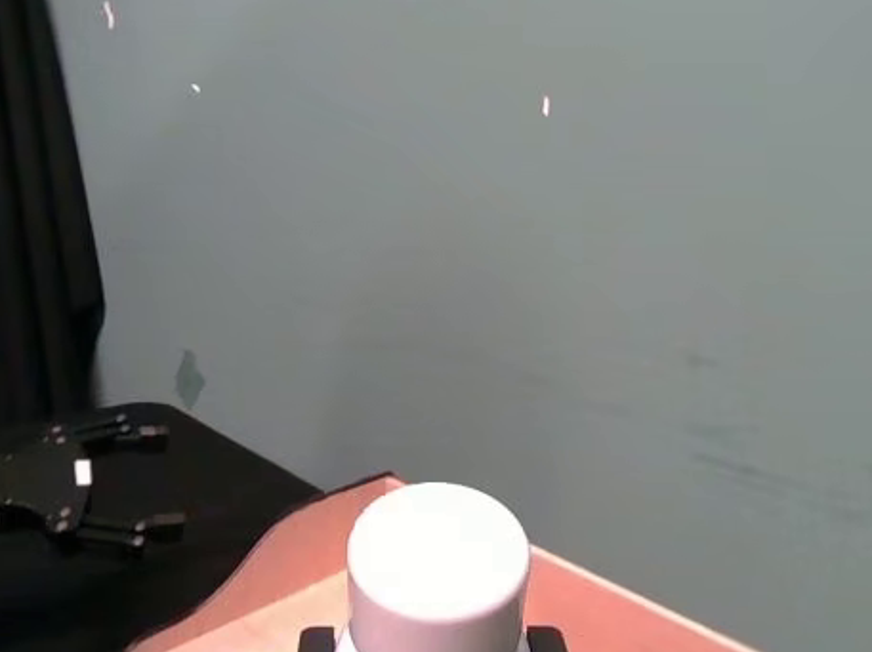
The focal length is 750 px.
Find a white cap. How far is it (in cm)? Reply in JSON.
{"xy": [441, 553], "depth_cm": 13.5}
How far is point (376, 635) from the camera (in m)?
0.132
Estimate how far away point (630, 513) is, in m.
0.508
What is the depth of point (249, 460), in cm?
81.0
